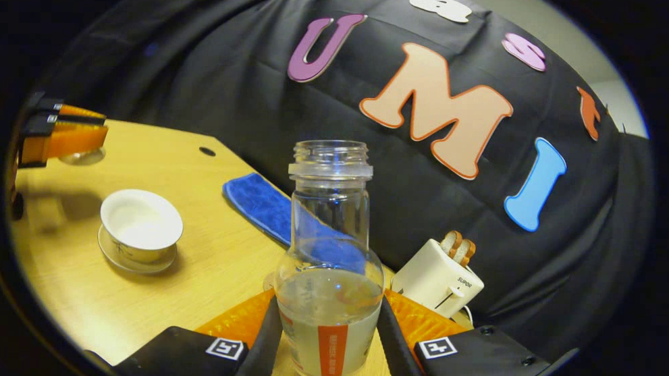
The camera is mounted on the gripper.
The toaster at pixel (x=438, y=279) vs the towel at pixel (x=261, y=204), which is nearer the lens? The toaster.
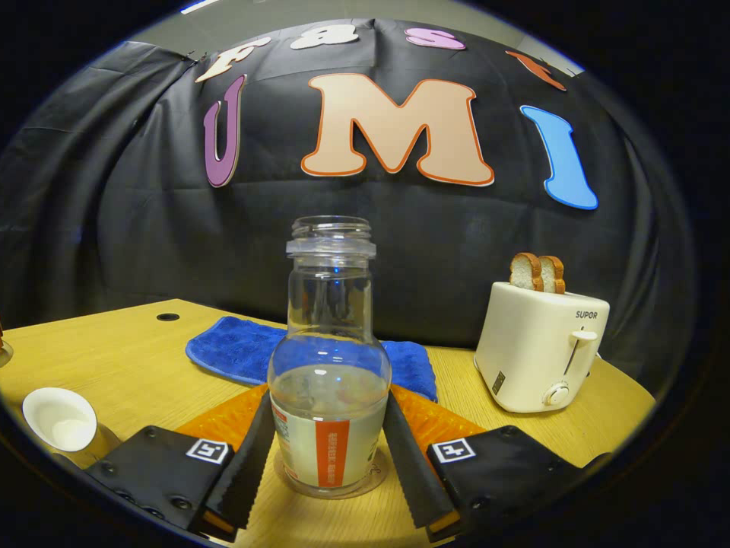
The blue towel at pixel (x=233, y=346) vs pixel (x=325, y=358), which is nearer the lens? Pixel (x=325, y=358).
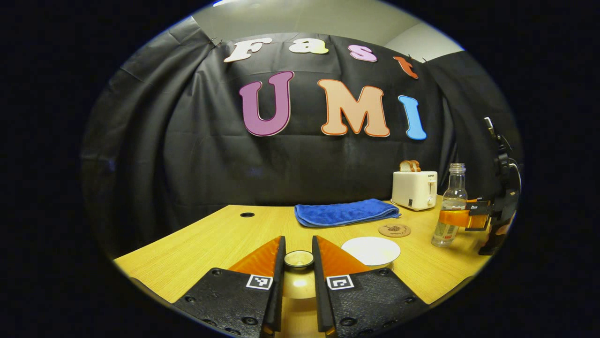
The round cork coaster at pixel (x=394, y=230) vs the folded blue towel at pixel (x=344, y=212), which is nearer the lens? The round cork coaster.
